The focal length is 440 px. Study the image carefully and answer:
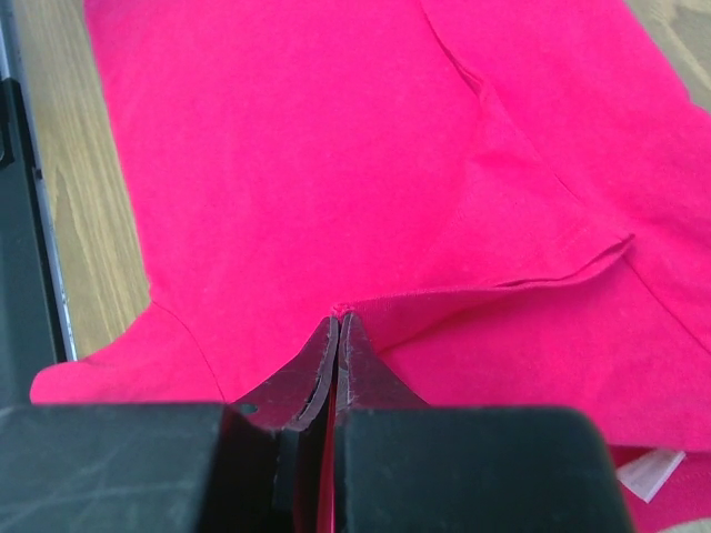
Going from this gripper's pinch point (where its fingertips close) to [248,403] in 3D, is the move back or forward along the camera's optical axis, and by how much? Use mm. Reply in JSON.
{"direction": "back", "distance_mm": 71}

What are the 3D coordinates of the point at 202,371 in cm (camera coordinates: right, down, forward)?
(-10.4, 6.8, 29.3)

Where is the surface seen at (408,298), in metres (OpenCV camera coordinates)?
(0.026, 0.015, 0.231)

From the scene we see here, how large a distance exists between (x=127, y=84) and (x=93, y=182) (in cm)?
9.1

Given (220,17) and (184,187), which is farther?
(220,17)

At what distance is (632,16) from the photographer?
245mm

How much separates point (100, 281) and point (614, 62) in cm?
38.4

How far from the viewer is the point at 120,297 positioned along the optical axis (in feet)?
1.101

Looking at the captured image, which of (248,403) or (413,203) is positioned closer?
(248,403)

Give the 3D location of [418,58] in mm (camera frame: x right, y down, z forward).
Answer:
(40, -139, 288)

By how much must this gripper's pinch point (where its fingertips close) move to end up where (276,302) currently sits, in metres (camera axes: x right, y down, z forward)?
(-0.048, 0.002, 0.138)

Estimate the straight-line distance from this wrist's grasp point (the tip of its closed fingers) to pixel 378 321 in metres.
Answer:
0.086

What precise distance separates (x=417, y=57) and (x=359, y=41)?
0.047 meters

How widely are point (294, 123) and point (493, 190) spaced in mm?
149

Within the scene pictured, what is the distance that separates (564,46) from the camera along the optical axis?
0.253m

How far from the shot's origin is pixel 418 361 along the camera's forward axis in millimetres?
248

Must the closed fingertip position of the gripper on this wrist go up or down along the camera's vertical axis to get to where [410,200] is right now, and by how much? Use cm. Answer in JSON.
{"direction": "up", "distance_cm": 6.2}

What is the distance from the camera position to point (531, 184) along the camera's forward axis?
24.1 cm

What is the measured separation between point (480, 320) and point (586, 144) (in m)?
0.112

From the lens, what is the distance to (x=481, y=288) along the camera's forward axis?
233 mm

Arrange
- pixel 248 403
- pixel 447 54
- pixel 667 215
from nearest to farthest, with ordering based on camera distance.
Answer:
pixel 248 403, pixel 667 215, pixel 447 54

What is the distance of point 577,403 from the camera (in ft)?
0.703

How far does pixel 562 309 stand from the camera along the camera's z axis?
22.5 centimetres

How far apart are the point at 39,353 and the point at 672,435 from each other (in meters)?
0.430

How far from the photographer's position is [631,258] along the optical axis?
21.8 centimetres

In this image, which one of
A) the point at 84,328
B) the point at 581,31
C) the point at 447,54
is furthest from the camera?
the point at 84,328

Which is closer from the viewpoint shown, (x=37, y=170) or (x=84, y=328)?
(x=84, y=328)
